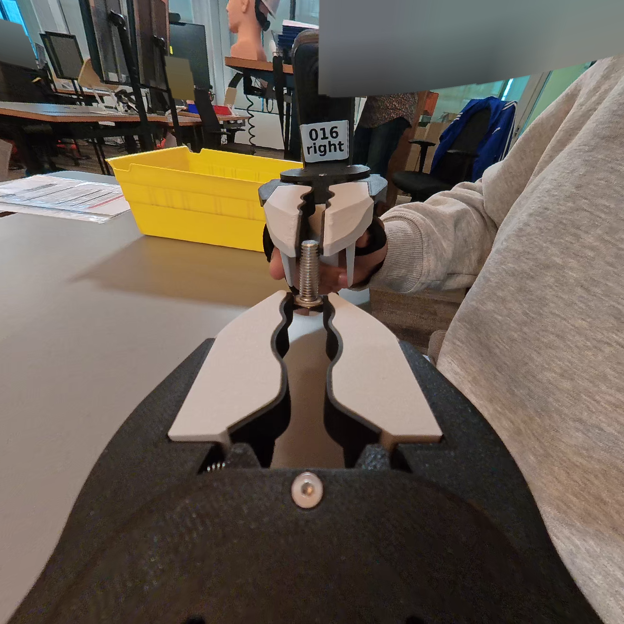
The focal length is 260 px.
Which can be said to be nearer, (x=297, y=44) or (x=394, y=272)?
(x=297, y=44)

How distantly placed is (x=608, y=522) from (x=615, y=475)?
0.93 inches

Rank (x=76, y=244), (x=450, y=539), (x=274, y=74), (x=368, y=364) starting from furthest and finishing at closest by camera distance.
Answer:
(x=274, y=74)
(x=76, y=244)
(x=368, y=364)
(x=450, y=539)

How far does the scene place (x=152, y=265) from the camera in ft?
1.130

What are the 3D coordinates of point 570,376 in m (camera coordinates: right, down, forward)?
(0.158, 0.040, 0.160)

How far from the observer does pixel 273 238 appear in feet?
0.463

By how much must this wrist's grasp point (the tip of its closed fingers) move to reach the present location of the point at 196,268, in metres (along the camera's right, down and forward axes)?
(-0.153, -0.048, 0.205)

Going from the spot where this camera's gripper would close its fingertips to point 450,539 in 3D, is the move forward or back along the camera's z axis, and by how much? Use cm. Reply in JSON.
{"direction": "back", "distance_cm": 10.0}

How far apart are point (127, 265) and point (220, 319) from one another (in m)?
0.174

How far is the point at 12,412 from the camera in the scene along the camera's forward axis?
6.97 inches

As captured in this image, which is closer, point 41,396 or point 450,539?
point 450,539

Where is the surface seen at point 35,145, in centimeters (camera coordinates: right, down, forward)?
(-192.0, -115.8, 181.6)

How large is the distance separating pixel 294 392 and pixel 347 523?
172 mm

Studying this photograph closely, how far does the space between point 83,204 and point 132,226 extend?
6.00 inches

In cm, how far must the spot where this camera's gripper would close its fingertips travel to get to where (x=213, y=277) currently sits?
23.2

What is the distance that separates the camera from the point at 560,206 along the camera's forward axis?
18.5 centimetres

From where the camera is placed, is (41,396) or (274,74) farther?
(274,74)

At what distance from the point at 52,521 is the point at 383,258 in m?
0.304

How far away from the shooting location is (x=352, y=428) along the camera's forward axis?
6.9cm

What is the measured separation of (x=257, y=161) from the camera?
49.7 cm

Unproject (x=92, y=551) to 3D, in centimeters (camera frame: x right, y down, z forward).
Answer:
(-3.8, 4.2, 4.6)

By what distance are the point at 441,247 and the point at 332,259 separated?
0.164 m

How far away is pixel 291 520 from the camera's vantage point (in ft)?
0.151

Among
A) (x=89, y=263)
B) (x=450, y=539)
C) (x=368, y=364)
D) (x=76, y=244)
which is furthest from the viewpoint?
(x=76, y=244)

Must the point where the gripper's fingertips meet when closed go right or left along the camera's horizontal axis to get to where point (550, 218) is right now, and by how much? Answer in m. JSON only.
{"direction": "right", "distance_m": 0.174}

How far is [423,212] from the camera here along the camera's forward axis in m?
0.310

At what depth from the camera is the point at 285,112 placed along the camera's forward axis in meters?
1.534
